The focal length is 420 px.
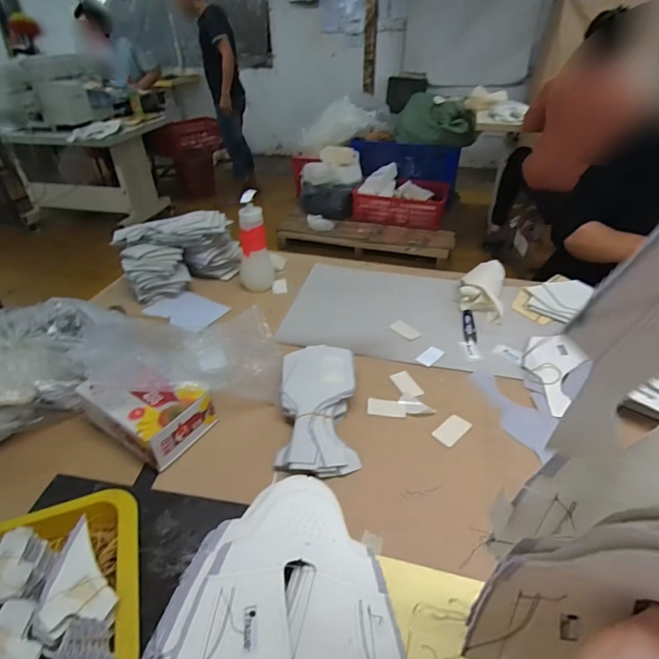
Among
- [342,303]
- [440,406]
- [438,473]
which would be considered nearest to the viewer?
[438,473]

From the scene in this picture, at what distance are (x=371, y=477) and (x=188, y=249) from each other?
57.9 cm

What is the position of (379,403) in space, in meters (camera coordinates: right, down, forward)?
(0.073, 0.109, 0.613)

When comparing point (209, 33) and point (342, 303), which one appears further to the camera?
point (209, 33)

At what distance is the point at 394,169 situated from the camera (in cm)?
247.2

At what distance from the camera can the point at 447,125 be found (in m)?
2.324

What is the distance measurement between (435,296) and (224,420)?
0.468m

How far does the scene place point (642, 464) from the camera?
0.801 ft

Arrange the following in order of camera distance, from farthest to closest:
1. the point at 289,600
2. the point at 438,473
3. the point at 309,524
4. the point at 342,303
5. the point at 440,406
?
the point at 342,303, the point at 440,406, the point at 438,473, the point at 309,524, the point at 289,600

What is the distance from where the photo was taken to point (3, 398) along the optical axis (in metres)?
0.518

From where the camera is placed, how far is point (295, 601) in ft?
1.254

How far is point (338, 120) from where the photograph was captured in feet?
8.018

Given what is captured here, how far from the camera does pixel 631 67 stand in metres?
1.580

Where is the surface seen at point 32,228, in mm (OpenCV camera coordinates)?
(-1524, -521, 2135)

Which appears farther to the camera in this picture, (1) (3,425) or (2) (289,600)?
(1) (3,425)

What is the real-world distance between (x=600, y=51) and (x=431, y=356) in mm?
1725

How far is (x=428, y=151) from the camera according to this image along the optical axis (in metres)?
2.419

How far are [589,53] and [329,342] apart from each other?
1806mm

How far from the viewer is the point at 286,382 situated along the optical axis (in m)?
0.592

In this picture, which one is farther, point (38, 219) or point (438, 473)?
point (38, 219)

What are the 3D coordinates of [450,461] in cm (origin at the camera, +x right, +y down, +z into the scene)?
(15.6, 17.0, 54.0)

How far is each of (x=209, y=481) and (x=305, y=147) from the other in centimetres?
238.6

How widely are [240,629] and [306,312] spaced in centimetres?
50.2
